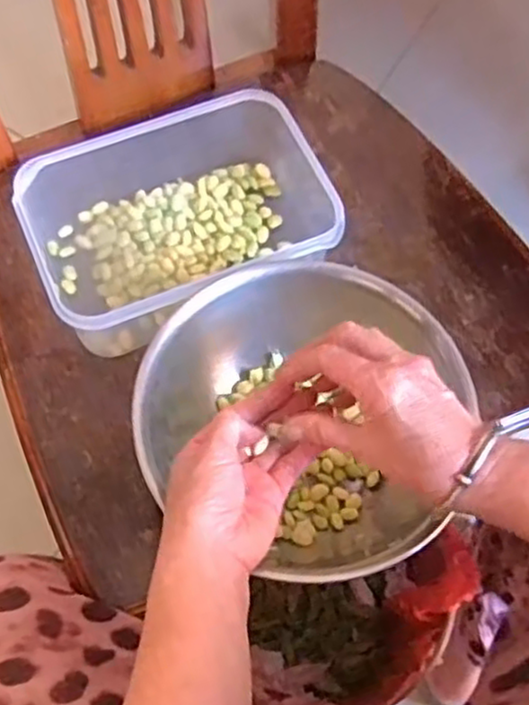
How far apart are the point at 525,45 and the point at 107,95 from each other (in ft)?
3.528

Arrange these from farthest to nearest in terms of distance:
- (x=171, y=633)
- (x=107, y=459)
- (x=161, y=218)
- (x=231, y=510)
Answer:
(x=161, y=218) > (x=107, y=459) > (x=231, y=510) > (x=171, y=633)

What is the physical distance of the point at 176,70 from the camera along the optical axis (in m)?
0.652

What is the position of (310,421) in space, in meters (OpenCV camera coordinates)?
(0.026, 0.040, 0.407)

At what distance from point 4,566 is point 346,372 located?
262mm

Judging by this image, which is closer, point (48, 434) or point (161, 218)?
point (48, 434)

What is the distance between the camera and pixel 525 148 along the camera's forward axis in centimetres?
152.8

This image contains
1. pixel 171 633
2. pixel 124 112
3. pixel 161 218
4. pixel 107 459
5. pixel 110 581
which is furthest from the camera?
pixel 124 112

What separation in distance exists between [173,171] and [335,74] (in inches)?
7.49

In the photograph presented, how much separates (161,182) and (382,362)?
303 mm

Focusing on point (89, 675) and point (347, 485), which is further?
point (347, 485)

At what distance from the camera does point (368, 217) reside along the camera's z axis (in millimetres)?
618

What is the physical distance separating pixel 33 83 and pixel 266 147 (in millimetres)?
667

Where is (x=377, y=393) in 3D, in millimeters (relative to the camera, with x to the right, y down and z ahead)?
(59, 22, 375)

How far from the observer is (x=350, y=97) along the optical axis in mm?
676

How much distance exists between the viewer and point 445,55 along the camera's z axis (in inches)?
59.77

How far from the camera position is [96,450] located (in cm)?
51.3

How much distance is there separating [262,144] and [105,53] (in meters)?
0.149

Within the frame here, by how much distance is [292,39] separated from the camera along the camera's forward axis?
2.211 ft

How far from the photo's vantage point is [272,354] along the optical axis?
21.01 inches

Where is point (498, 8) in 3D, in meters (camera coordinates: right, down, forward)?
(0.432, -0.632, 1.435)

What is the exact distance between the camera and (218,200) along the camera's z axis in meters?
0.593

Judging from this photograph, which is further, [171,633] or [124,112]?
[124,112]
